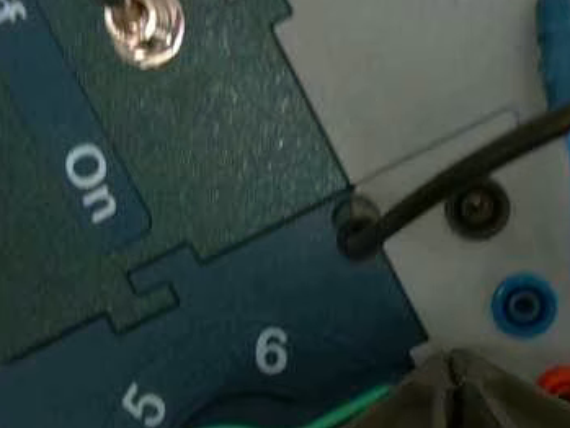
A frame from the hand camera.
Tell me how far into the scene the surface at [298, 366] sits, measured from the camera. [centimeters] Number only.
15.2
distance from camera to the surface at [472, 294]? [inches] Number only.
5.6
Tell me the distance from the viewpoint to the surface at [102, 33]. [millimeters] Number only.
156
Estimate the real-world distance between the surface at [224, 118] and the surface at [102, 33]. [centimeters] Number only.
3.1
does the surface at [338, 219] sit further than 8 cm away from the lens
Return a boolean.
True
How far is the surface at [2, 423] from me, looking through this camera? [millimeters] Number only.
168
